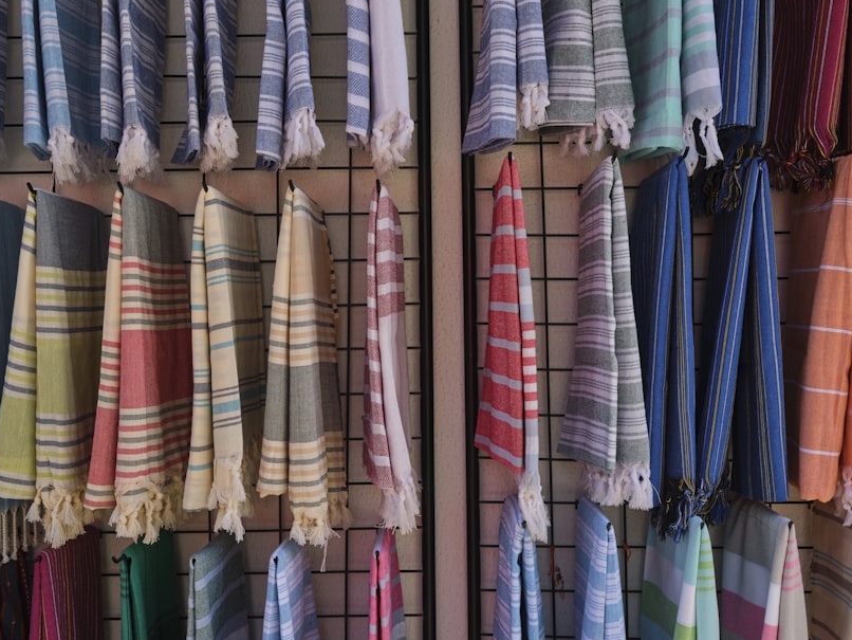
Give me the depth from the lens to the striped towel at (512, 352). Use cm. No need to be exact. 105 cm
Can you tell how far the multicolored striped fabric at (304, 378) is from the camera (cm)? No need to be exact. 100 cm
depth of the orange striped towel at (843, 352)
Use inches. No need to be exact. 42 in
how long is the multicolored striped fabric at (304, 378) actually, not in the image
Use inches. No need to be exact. 20 in
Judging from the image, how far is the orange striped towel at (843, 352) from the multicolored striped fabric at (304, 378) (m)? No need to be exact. 0.80 m
